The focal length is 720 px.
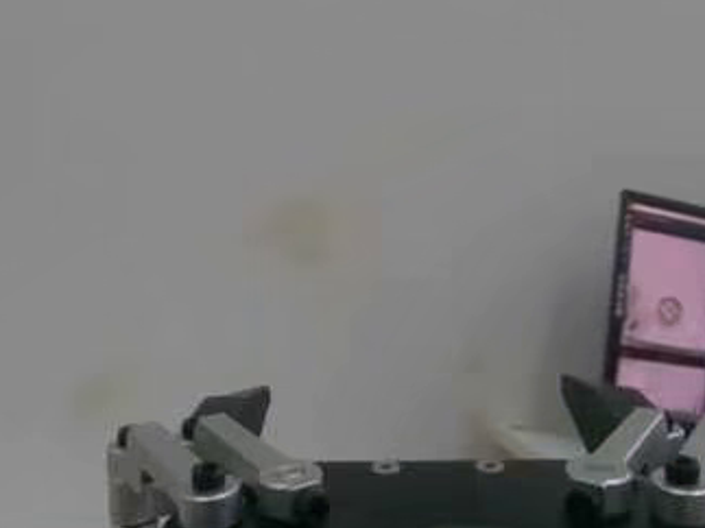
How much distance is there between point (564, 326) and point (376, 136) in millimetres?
292

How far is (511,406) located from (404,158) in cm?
29.0

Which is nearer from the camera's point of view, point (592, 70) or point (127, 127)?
point (127, 127)

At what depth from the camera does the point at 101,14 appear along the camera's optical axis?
0.667 m

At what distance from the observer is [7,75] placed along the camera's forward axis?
0.655m

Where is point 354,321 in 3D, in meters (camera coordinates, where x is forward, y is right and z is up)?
(0.734, 0.003, -0.058)

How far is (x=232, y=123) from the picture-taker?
2.289ft

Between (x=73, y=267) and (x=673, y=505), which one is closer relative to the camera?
(x=673, y=505)

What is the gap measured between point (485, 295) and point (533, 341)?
0.249 ft

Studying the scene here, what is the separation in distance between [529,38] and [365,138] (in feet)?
0.703

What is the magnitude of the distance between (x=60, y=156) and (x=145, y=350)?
196 mm

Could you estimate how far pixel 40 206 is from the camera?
0.667m

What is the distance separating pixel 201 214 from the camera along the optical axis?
2.285 feet

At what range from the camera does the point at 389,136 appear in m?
0.731

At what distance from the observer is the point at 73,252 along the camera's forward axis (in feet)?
2.214

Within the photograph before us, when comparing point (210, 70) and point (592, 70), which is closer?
point (210, 70)

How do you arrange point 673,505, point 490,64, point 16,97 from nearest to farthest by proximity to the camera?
point 673,505, point 16,97, point 490,64

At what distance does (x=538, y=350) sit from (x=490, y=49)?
1.076ft

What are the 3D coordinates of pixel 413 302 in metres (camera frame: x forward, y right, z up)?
(0.746, 0.064, -0.039)

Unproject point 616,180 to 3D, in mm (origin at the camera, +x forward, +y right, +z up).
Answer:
(788, 296, 94)

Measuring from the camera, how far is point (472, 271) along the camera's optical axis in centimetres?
75.8

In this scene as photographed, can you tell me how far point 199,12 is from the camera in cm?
68.5

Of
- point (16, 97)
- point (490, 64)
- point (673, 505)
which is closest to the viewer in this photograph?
point (673, 505)
